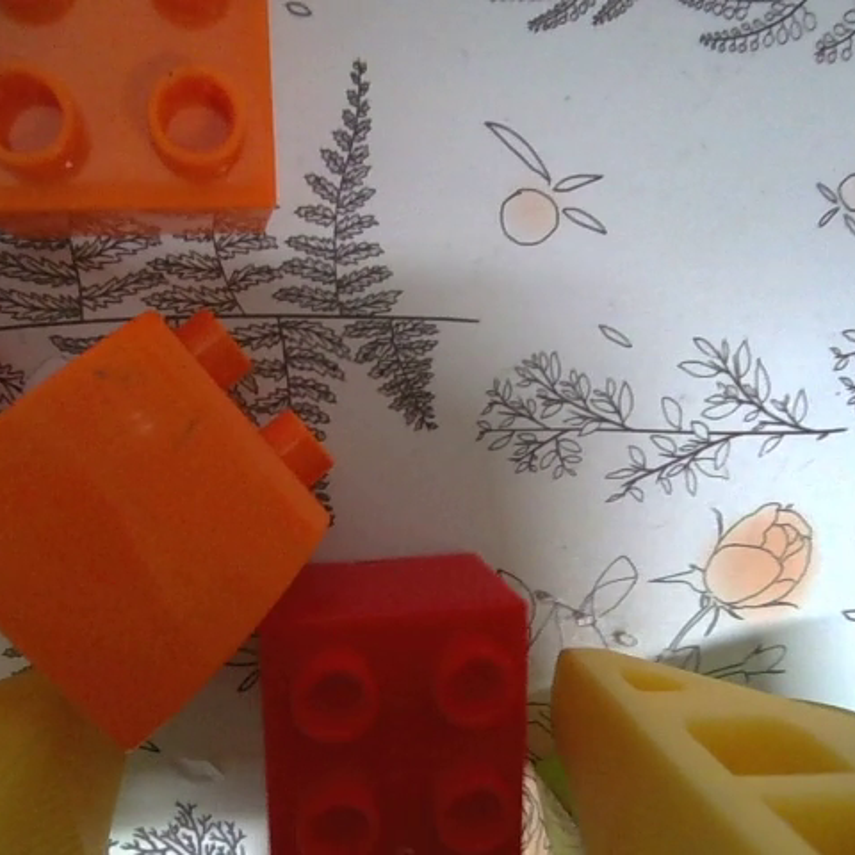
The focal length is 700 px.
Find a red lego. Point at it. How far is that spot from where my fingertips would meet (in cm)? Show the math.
Where the fingertips would meet: pixel (341, 682), depth: about 9.4 cm
Red lego: pixel (390, 659), depth: about 7.6 cm
Forward = object depth - fingertip depth = 7.6 - 9.4 = -1.8 cm
Right of the fingertips: about 0.5 cm
Down from the fingertips: about -0.9 cm
Distance = sqrt(forward^2 + right^2 + down^2) = sqrt((-1.8)^2 + 0.5^2 + (-0.9)^2) = 2.1 cm
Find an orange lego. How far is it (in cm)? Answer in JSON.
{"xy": [105, 114], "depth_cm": 6.8}
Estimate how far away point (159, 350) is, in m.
0.07
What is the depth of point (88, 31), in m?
0.07
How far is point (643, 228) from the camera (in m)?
0.10
